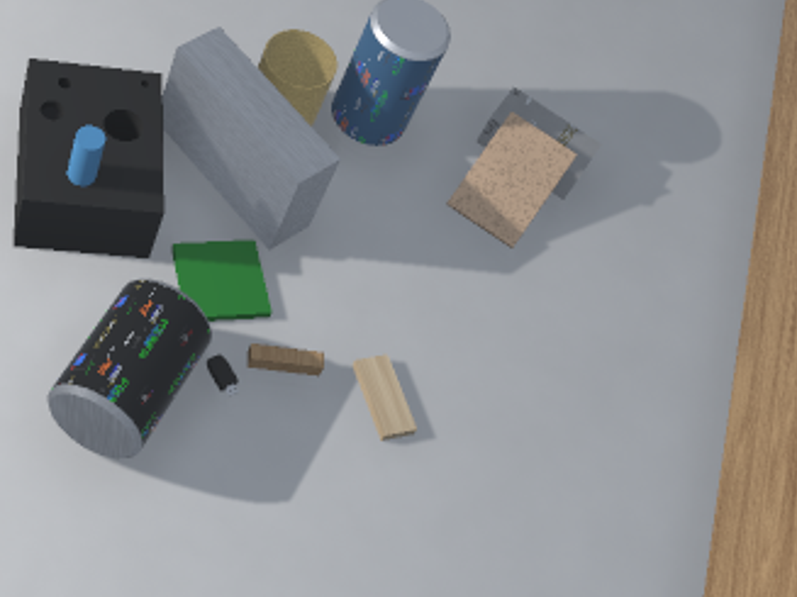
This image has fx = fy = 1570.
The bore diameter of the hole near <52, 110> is 1.8 cm.
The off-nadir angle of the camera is 36 deg.
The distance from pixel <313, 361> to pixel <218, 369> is 7.2 cm.
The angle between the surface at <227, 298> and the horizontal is 0 deg.
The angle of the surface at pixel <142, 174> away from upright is 90 deg.
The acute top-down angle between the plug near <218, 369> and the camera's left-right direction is 57 deg.
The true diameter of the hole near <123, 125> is 3.0 cm.
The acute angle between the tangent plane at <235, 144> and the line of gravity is 0 deg.
